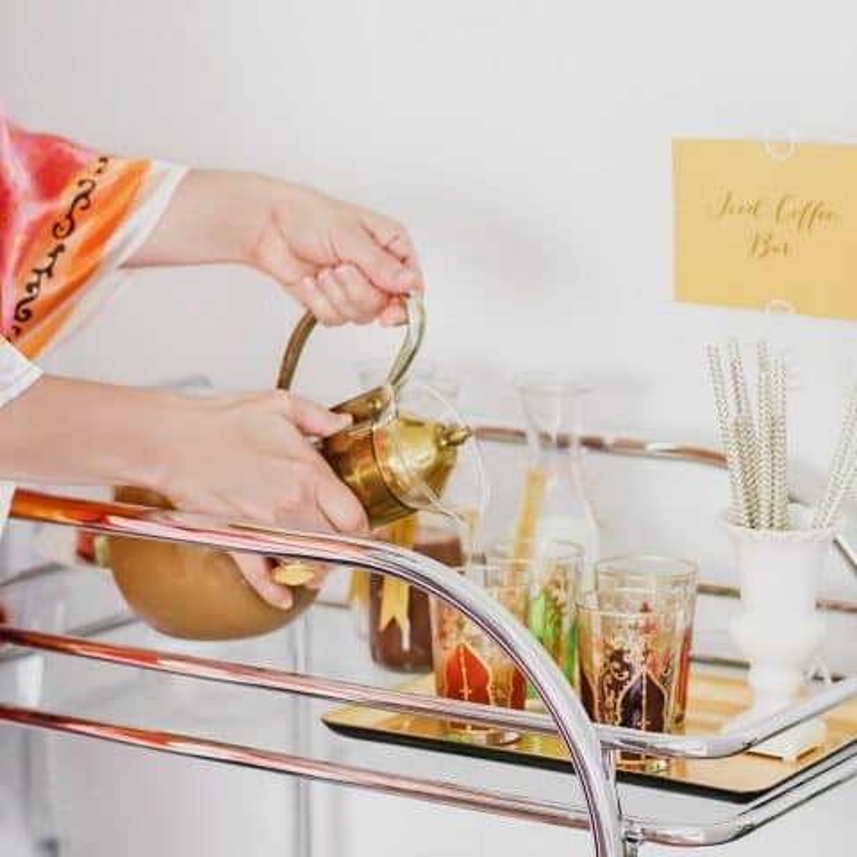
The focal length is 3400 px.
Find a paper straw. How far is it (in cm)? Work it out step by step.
Position in the image: (745, 431)
Edges: (734, 340), (756, 524)
Span in pixels = sqrt((756 - 734)^2 + (524 - 340)^2) = 185 px
Actual span ≈ 11.6 cm
Distance from the camera = focal length * actual span / span in pixels = 3400 * 11.6 / 185 = 213.2 cm
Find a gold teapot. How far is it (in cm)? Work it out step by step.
Position in the image: (359, 459)
Edges: (145, 620), (441, 399)
Span in pixels = sqrt((441 - 145)^2 + (620 - 399)^2) = 369 px
Actual span ≈ 23.8 cm
Distance from the camera = focal length * actual span / span in pixels = 3400 * 23.8 / 369 = 219.3 cm
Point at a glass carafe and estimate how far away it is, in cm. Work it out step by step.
Position in the image: (556, 465)
Edges: (550, 374), (584, 568)
Span in pixels = sqrt((584 - 550)^2 + (568 - 374)^2) = 197 px
Actual span ≈ 13.4 cm
Distance from the camera = focal length * actual span / span in pixels = 3400 * 13.4 / 197 = 231.3 cm
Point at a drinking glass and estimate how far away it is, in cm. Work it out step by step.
Position in the image: (631, 661)
Edges: (624, 590), (641, 768)
Span in pixels = sqrt((641 - 624)^2 + (768 - 590)^2) = 179 px
Actual span ≈ 11.1 cm
Distance from the camera = focal length * actual span / span in pixels = 3400 * 11.1 / 179 = 210.8 cm
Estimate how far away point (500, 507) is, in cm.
247.0
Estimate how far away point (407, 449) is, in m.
2.128
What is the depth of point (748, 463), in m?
2.136
